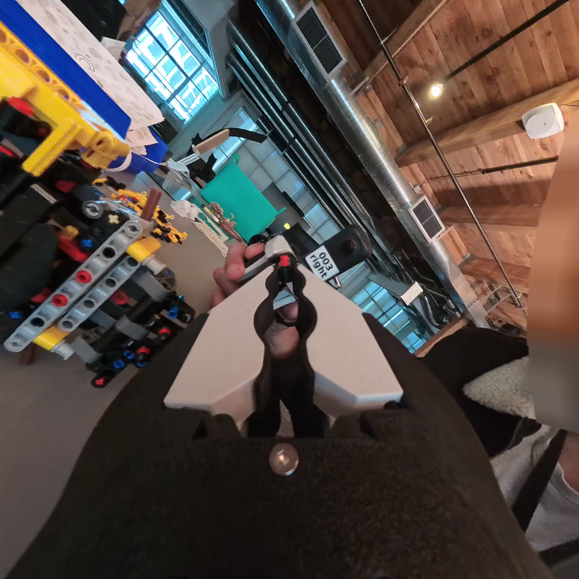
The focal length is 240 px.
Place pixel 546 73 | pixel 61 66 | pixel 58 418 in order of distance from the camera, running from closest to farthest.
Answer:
pixel 58 418, pixel 61 66, pixel 546 73

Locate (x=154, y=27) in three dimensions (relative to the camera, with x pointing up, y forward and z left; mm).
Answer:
(5347, 4965, 2752)

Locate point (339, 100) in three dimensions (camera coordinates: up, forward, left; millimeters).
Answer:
(2450, 3149, -643)

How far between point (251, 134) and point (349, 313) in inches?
67.06

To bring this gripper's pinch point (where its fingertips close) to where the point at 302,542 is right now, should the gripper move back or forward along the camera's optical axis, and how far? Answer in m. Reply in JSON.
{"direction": "back", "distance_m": 0.113}

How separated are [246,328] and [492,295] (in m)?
6.336

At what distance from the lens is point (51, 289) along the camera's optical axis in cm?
11.5

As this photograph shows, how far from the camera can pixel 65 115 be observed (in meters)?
0.086

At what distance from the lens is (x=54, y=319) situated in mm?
115

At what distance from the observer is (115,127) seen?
0.401 metres

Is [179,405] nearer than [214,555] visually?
No

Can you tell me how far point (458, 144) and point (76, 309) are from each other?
3726mm

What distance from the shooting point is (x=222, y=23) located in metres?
4.343

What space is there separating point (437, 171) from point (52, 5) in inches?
181.54

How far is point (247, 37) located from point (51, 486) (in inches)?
259.82

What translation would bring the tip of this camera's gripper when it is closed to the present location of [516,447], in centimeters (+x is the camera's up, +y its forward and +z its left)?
(-18.0, 10.3, -23.8)

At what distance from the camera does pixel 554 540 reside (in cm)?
20.2

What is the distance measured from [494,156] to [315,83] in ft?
7.932

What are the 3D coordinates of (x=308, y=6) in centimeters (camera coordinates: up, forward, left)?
(312.0, 267.5, -21.4)

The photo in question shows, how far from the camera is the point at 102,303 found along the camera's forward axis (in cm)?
13.1

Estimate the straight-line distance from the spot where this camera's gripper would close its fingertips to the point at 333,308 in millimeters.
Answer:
61

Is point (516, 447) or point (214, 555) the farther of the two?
point (516, 447)

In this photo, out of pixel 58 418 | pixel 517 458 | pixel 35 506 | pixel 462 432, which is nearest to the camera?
pixel 462 432

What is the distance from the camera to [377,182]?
3.782 meters

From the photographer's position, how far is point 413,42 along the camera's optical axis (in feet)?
8.893

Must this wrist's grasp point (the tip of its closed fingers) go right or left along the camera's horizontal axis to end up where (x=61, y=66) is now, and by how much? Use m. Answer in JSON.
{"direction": "left", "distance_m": 0.344}
